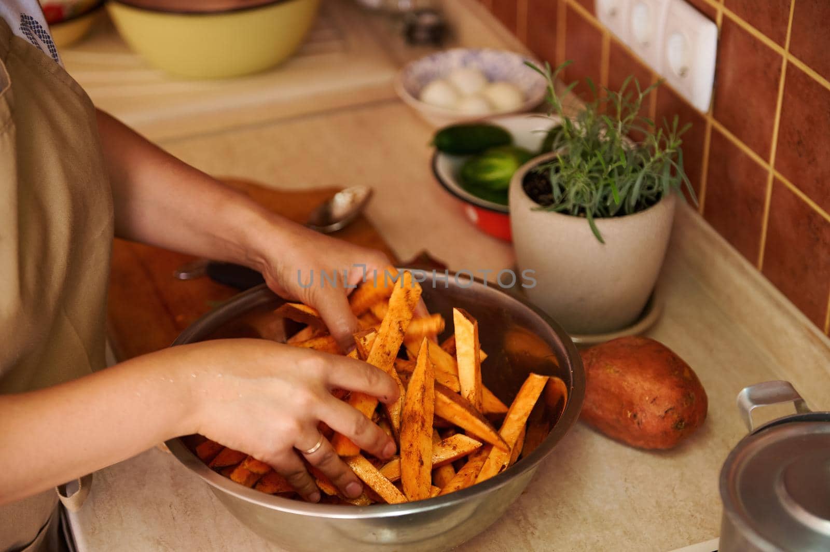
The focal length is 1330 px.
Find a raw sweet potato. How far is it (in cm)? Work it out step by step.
Position in the image: (641, 394)
Endpoints: (582, 359), (701, 423)
Size in the image = sqrt((701 - 582)^2 + (423 - 359)^2) = 135 px
Real size ≈ 9.7 cm
Depth = focal length * real size / size in the image = 1330 * 9.7 / 135 = 95.6 cm
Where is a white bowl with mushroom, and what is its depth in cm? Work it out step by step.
Position in the image: (470, 85)
Endpoints: (395, 88), (546, 83)
Size in the image = sqrt((546 - 395)^2 + (88 - 83)^2) = 151 px
Real size ≈ 15.2 cm
Depth = focal length * real size / size in the image = 1330 * 15.2 / 151 = 133.9 cm
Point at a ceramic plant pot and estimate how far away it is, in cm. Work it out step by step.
Position in the image: (588, 261)
Endpoints: (511, 228), (654, 283)
Size in the image = sqrt((654 - 511)^2 + (283 - 228)^2) = 153 px
Real size ≈ 11.7 cm
Depth = focal length * real size / size in the image = 1330 * 11.7 / 153 = 101.7 cm
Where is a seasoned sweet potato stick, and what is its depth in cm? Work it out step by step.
Position in the image: (387, 358)
Endpoints: (354, 454), (410, 273)
Size in the image = sqrt((410 - 354)^2 + (454 - 273)^2) = 189 px
Real size ≈ 13.0 cm
Depth = focal length * real size / size in the image = 1330 * 13.0 / 189 = 91.5 cm
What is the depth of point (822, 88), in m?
0.924
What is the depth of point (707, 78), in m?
1.047
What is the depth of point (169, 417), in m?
0.820
